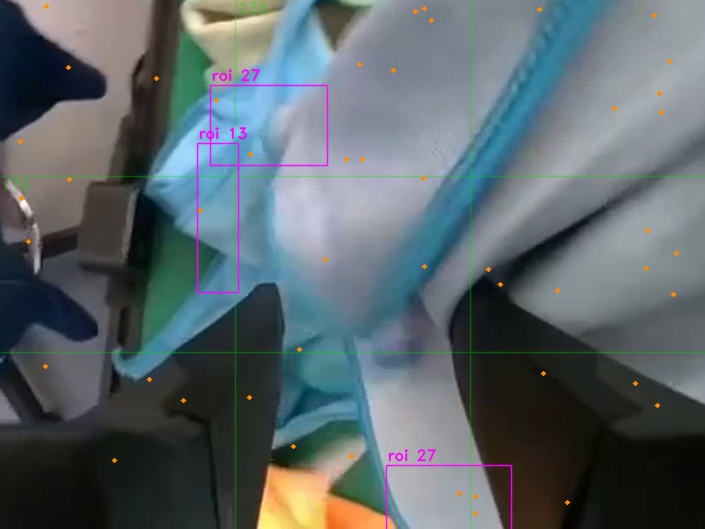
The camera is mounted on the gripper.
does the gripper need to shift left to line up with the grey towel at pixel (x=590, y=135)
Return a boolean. false
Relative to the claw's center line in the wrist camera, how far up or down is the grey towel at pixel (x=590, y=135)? up by 3.9 cm
